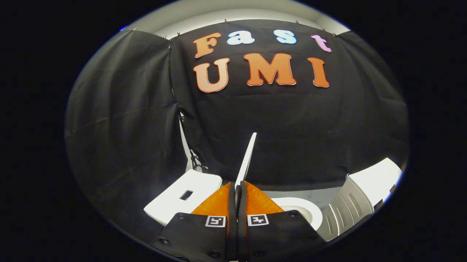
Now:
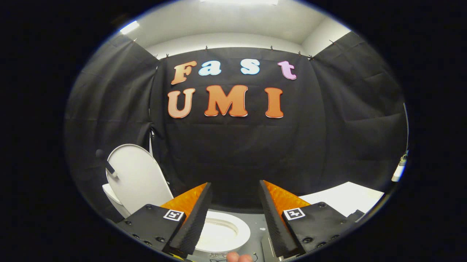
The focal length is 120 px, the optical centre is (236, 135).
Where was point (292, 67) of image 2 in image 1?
[324, 41]
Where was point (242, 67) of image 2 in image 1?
[277, 36]
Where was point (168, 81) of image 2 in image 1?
[188, 57]
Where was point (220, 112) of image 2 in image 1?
[266, 81]
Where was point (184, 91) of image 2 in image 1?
[215, 62]
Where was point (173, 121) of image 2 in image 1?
[207, 97]
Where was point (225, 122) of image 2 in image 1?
[272, 92]
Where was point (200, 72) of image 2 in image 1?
[229, 42]
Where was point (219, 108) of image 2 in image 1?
[264, 77]
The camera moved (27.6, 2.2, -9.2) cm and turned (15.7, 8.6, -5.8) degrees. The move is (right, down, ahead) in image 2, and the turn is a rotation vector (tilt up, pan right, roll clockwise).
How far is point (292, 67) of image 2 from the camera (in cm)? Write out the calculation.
Match in image 1: (324, 41)
Lens distortion: too large to triangulate
Depth ≈ 98.4 cm
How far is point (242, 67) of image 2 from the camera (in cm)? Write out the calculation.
Match in image 1: (277, 36)
Lens distortion: too large to triangulate
Depth ≈ 102.4 cm
